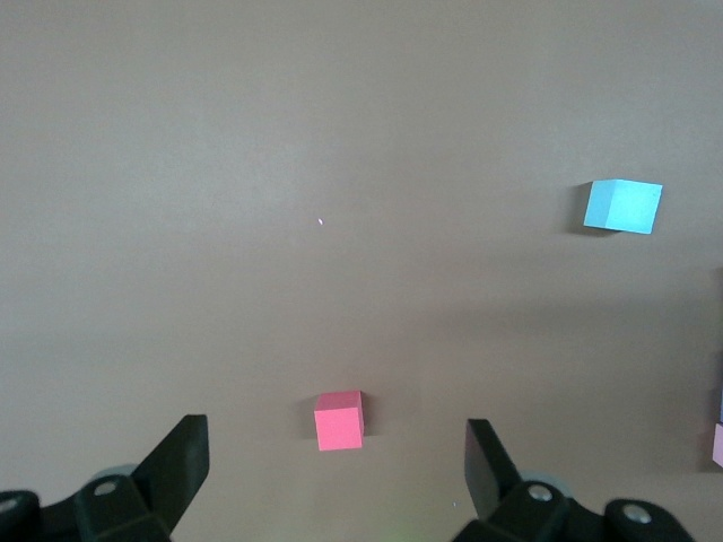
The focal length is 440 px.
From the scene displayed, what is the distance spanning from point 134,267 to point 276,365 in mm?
249

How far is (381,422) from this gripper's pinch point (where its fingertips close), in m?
0.521

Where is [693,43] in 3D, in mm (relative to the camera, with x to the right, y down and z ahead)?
(429, -304, 569)

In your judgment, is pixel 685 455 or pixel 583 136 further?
pixel 685 455

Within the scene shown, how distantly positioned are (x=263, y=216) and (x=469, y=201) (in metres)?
0.287

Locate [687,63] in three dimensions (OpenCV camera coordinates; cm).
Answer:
(42.5, -28.0, 57.3)

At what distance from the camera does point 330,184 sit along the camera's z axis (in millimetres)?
607

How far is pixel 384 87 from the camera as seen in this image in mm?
585

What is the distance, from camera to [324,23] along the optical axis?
1.885 ft

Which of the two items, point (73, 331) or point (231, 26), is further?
point (73, 331)

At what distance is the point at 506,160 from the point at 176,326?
52.7 centimetres

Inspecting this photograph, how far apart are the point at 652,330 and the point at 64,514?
71.9 centimetres

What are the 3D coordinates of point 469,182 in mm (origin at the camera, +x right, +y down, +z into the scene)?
(144, -129, 602)

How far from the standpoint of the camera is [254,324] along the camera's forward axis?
640 mm

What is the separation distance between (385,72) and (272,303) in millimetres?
354

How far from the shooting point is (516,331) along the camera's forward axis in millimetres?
634

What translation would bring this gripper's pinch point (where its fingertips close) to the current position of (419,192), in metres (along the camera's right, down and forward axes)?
(0.086, -0.178, 0.442)

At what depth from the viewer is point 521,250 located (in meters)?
0.615

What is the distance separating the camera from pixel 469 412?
65.4cm

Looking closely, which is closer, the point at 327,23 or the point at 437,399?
the point at 327,23

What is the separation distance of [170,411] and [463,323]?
46.2cm

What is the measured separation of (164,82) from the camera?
0.590m

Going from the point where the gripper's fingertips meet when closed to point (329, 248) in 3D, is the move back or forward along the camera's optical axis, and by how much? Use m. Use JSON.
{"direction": "forward", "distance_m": 0.456}

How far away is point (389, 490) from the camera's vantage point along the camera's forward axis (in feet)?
2.218

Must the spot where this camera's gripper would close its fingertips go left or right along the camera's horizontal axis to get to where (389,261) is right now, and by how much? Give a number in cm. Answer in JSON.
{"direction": "right", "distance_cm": 4.4}
